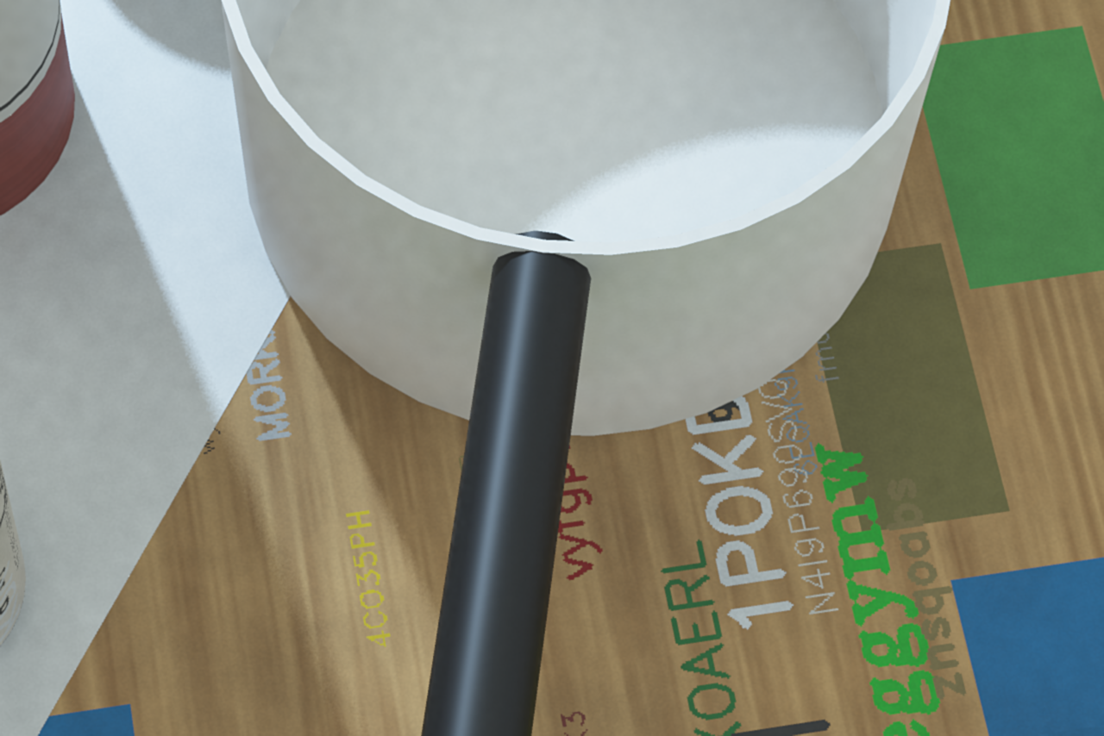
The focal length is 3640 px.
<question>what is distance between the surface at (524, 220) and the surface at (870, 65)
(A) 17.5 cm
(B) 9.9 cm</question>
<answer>(B) 9.9 cm</answer>
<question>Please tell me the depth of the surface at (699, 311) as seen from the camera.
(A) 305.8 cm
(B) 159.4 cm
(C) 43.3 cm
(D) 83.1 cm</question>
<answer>(D) 83.1 cm</answer>
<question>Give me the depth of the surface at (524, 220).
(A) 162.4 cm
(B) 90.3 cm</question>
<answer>(B) 90.3 cm</answer>
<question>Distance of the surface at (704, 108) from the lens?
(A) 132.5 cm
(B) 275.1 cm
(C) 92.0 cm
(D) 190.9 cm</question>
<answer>(C) 92.0 cm</answer>
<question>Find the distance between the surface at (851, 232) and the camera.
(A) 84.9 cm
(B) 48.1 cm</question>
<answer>(A) 84.9 cm</answer>
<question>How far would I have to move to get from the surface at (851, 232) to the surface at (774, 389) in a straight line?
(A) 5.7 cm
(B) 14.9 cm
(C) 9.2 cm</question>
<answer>(A) 5.7 cm</answer>
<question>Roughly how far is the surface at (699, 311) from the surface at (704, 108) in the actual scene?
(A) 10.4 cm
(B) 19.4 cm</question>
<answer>(A) 10.4 cm</answer>
